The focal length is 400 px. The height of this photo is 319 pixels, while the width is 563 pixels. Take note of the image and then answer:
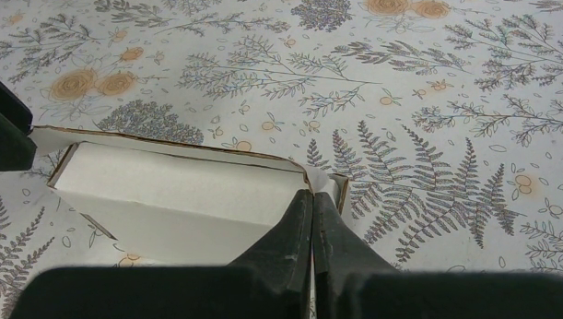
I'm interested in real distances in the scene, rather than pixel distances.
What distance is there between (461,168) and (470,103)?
0.191 ft

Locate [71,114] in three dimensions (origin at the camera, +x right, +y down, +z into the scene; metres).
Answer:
(-0.169, -0.036, 0.334)

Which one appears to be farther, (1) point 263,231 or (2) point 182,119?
(2) point 182,119

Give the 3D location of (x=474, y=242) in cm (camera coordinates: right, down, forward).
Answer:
(10.8, 4.6, 21.4)

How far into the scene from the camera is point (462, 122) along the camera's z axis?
0.870 feet

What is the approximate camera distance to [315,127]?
283 mm

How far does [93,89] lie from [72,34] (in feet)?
0.330

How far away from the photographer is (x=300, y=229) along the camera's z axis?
10.3 centimetres

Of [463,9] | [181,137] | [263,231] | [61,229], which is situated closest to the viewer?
[263,231]

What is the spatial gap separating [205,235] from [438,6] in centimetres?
29.7

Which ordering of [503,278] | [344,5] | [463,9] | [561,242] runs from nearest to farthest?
[503,278] < [561,242] < [463,9] < [344,5]

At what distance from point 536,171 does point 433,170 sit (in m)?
0.063

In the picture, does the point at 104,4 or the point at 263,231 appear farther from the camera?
the point at 104,4

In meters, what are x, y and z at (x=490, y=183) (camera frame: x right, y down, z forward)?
(0.128, 0.015, 0.234)

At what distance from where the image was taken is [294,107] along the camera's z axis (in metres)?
0.298

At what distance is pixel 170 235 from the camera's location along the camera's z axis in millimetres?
196

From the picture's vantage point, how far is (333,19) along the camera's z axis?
0.358 m

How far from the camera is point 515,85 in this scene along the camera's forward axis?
0.909ft

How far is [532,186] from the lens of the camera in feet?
0.748

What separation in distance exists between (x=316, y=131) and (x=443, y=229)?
10.8cm

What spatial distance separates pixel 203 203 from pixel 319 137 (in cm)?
13.1

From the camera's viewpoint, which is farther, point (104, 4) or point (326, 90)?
point (104, 4)

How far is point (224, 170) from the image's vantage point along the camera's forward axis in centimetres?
17.0
